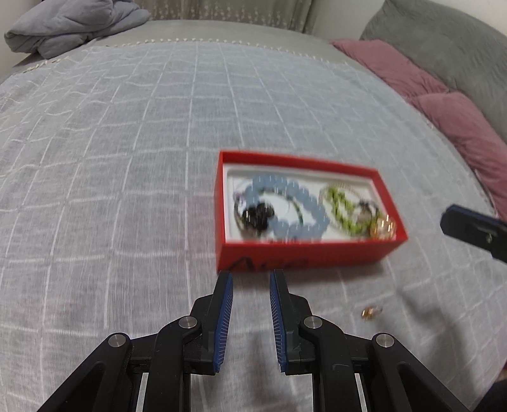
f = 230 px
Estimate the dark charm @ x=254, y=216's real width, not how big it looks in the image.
22 millimetres
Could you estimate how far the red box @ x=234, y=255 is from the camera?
164 millimetres
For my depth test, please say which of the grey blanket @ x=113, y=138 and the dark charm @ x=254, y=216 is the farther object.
The grey blanket
